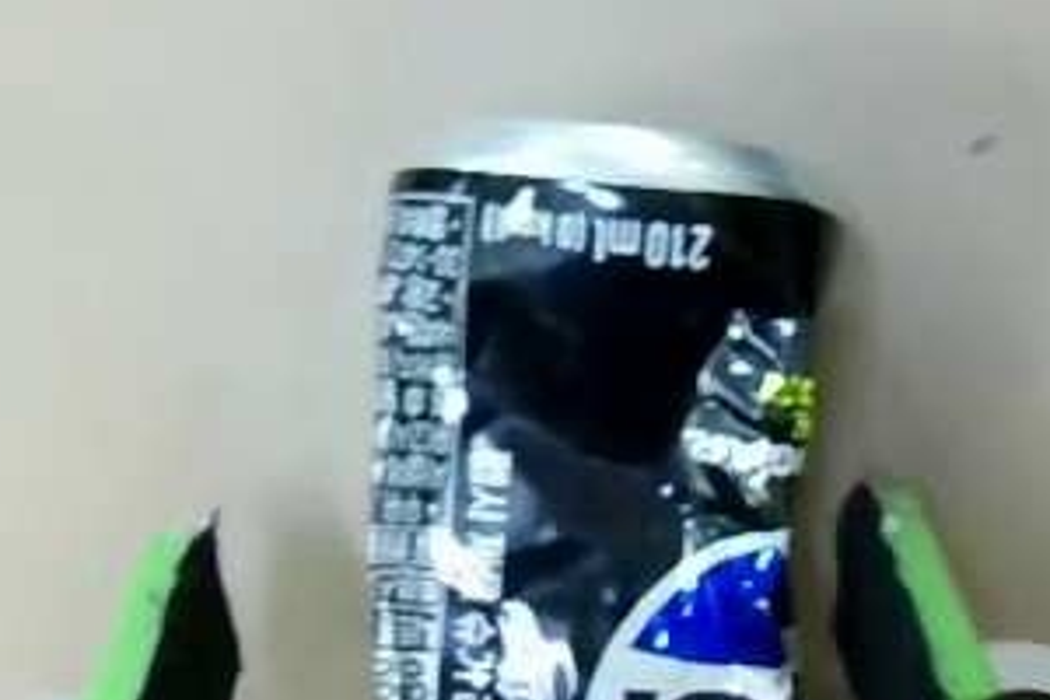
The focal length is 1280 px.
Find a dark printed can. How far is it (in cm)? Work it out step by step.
Location: (596, 299)
Edges: (372, 550), (785, 552)
Size in pixels = √((785 - 372)² + (552 - 550)²) = 413 px
Actual size ≈ 4.0 cm
Depth = focal length × actual size / size in pixels = 1280 × 4.0 / 413 = 12.4 cm
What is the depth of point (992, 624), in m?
0.150
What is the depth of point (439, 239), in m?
0.122
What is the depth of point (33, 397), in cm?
18.4
